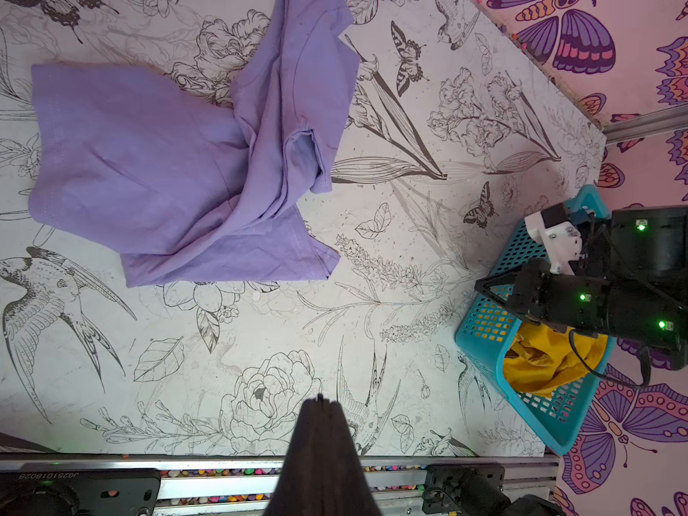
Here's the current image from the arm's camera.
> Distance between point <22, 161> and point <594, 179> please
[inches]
38.5
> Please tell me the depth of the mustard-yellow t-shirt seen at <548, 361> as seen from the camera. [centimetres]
47.5
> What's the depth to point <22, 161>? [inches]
9.5
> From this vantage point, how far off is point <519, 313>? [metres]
0.357
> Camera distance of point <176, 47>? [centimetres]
29.4
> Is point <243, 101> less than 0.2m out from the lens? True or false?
false
